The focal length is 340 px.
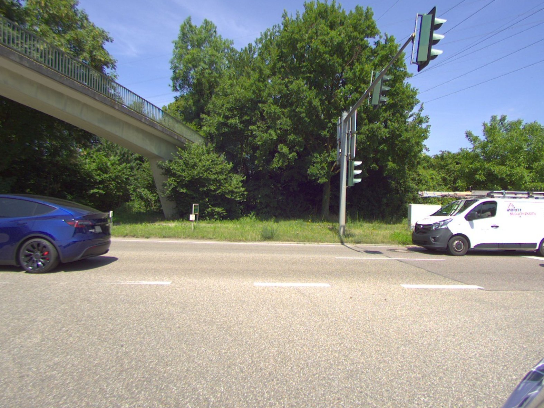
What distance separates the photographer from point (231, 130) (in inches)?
864

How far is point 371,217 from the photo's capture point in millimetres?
26259

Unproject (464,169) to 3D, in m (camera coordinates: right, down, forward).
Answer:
(15.02, -2.60, 27.02)

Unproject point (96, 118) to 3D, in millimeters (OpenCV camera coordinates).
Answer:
(-8372, -3899, 16140)

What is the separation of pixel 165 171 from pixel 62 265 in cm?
1537

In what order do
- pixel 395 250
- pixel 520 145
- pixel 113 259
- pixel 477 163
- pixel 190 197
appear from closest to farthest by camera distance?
pixel 113 259 < pixel 395 250 < pixel 190 197 < pixel 520 145 < pixel 477 163

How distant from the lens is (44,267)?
22.8ft

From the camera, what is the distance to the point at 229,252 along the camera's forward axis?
413 inches

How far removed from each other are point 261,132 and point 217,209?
219 inches

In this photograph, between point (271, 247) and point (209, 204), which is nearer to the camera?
point (271, 247)

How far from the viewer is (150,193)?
90.1 ft

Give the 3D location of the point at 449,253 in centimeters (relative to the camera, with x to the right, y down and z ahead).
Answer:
(593, 158, 1156)

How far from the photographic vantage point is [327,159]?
21815 millimetres

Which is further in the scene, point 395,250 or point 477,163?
point 477,163

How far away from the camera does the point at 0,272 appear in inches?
270

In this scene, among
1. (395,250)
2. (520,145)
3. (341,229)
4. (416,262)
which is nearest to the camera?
(416,262)

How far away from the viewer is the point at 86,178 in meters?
31.3

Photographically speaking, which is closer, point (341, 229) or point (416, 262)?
point (416, 262)

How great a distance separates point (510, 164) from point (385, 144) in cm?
983

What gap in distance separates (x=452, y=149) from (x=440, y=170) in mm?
3131

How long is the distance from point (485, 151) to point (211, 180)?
70.8 feet

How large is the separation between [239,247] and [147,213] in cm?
1426

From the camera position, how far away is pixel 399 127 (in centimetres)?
2144
